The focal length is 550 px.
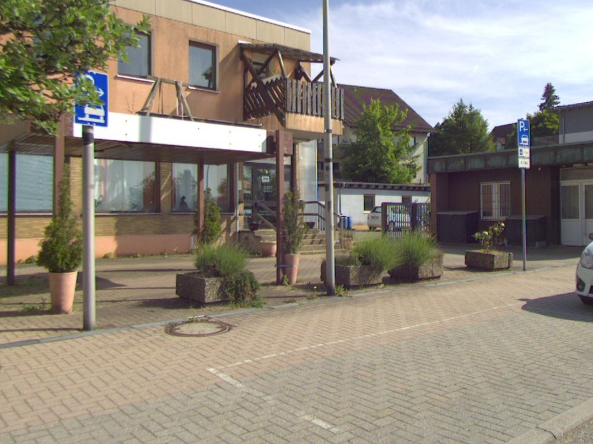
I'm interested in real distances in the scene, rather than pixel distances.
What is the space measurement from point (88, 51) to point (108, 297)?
178 inches

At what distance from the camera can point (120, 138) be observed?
329 inches

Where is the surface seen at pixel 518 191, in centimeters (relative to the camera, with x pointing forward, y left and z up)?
(2032, -843, 113)

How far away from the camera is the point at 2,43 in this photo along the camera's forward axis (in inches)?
195

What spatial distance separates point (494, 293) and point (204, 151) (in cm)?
554

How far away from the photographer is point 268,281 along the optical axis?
404 inches

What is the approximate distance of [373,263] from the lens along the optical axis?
953cm

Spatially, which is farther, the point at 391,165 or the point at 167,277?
the point at 391,165

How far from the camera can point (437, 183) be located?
2232 centimetres

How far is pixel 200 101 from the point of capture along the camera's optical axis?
16.9 metres

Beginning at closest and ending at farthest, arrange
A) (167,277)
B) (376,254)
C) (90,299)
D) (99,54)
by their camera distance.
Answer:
(99,54) → (90,299) → (376,254) → (167,277)

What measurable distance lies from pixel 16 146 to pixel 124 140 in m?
2.17

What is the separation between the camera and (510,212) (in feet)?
70.5

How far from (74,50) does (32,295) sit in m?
4.78

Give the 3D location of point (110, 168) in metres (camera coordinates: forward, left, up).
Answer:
(15.85, 5.28, 1.49)

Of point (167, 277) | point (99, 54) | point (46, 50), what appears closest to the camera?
point (46, 50)

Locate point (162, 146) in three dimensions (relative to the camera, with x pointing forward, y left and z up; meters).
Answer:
(9.21, 2.22, 1.21)

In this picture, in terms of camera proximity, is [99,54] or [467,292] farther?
[467,292]

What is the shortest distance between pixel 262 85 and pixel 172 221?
15.7 feet

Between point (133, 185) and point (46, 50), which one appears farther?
point (133, 185)

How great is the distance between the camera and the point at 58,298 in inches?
291

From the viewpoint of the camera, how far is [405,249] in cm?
1003

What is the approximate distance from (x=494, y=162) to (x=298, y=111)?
833cm
